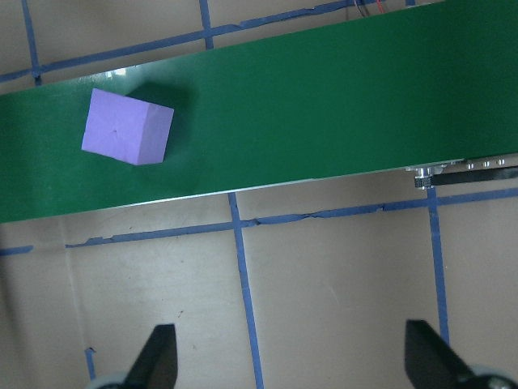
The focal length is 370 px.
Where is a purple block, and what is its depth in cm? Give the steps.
Pixel: (126, 130)
Edge pixels: (118, 159), (134, 99)
Size in pixels = sqrt((134 - 118)^2 + (159 - 99)^2) = 62 px
Actual size ≈ 6.2 cm
Depth = focal length * actual size / size in pixels = 370 * 6.2 / 62 = 37.0 cm
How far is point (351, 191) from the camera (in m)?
0.454
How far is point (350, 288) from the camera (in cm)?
46.7
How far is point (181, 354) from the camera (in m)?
0.515
